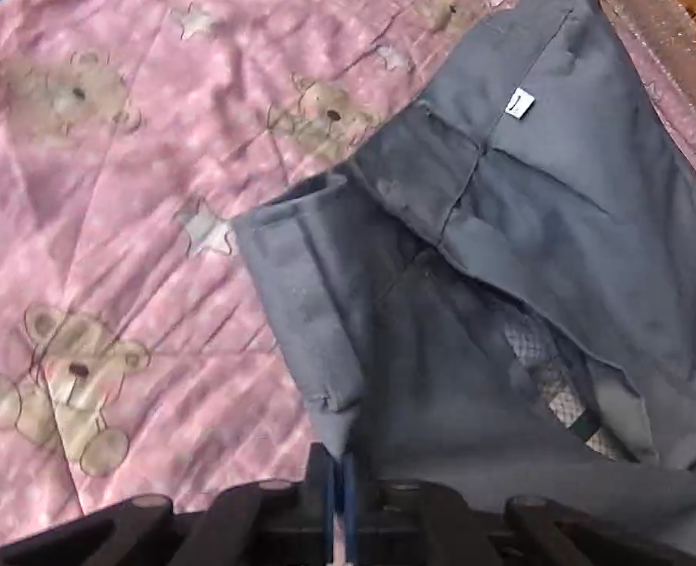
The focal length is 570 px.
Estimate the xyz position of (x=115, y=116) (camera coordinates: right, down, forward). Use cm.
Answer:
(-10.3, -7.5, 23.1)

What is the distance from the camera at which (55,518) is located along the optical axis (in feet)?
0.535

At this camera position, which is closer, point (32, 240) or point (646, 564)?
point (646, 564)

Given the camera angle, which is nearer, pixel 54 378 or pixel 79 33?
pixel 54 378

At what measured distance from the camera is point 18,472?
0.162m

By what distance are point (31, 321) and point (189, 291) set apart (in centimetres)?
6.4

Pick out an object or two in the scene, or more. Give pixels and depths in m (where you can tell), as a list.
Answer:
- small white label [519, 104]
- pink teddy-bear bedsheet [11, 174]: 0.193 m

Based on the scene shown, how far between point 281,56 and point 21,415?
22.3 cm

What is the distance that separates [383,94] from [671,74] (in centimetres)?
37.4

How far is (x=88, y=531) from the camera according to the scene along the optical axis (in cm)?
7.7

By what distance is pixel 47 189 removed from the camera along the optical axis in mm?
202

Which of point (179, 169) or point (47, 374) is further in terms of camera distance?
point (179, 169)

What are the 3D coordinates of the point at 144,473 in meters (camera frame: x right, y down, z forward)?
(-0.072, 0.067, 0.184)

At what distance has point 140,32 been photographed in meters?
0.255

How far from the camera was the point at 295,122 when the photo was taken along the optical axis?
0.920 feet

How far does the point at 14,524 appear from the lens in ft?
0.508

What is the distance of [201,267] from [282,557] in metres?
0.155

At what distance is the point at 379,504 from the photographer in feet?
0.330
